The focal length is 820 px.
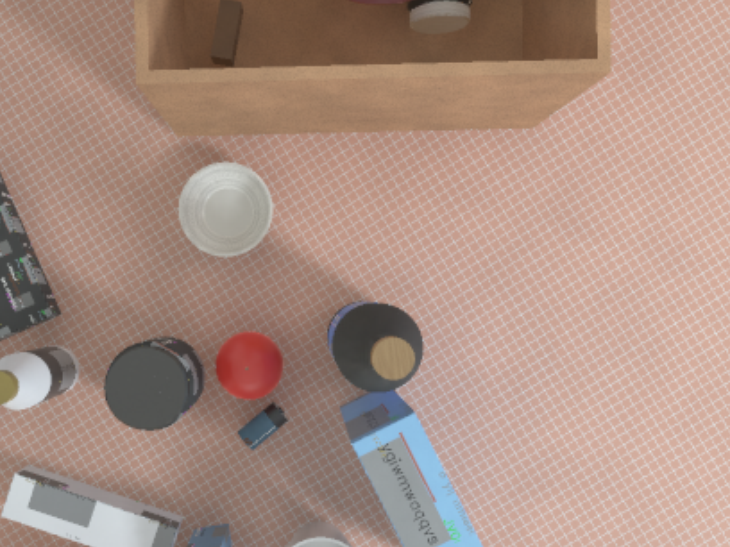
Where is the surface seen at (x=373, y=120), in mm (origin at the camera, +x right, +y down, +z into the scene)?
(7, -153, 827)

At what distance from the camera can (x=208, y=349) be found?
86.6 cm

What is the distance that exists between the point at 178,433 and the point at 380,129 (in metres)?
0.390

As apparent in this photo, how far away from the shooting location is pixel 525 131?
0.897 m

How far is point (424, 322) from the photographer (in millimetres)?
884

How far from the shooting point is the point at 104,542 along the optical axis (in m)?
0.809

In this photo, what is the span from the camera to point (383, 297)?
34.70 inches

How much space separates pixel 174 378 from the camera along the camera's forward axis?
74.8 centimetres

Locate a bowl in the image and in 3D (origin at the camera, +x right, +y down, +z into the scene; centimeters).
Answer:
(226, 210), at (-14.8, -6.8, 86.7)

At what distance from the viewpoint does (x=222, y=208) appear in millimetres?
867

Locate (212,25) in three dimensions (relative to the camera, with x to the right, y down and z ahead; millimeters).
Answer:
(-164, -265, 872)

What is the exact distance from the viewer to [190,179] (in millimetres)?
835
